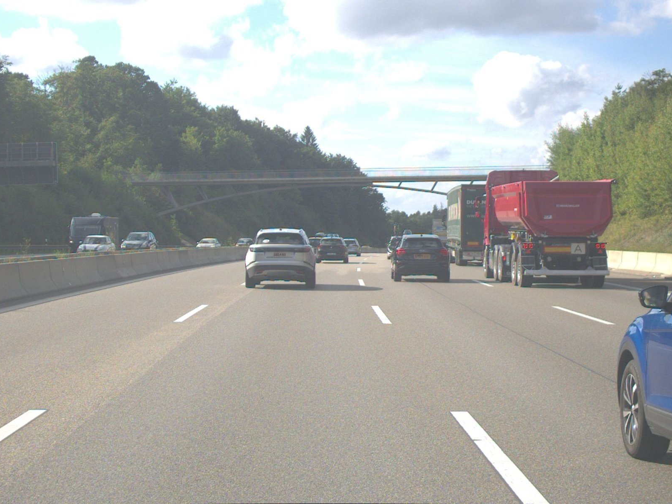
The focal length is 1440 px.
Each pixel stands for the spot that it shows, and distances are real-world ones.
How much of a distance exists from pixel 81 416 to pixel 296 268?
25781 millimetres

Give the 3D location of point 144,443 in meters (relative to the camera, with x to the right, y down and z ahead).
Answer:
(-1.37, 1.36, 10.30)

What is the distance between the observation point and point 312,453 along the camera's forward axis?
9.90m

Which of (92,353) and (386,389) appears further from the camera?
(92,353)

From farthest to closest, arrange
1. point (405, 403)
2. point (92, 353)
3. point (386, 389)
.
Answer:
point (92, 353) > point (386, 389) > point (405, 403)

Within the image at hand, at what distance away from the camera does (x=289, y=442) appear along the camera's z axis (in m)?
10.5

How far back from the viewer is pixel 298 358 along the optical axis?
57.4 ft

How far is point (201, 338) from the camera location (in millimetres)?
20337

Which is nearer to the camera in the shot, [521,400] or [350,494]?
[350,494]

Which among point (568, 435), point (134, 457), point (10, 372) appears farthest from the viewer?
point (10, 372)

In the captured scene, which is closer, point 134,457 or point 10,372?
point 134,457

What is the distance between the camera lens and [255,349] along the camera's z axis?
1869cm

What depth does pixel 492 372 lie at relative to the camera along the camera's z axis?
15644 millimetres

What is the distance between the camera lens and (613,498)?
8.37 m

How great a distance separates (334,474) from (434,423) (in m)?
2.67

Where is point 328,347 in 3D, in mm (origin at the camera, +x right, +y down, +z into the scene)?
(-96, 1261, 19067)

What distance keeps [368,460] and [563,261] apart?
101 feet

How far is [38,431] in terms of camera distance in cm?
1084

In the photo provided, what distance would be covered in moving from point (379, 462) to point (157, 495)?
1836 millimetres

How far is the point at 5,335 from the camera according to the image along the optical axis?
67.7 ft

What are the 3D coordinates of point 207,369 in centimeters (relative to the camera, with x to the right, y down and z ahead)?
(-142, 129, 1586)

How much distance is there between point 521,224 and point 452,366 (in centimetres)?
3247

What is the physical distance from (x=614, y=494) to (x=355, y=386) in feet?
19.6
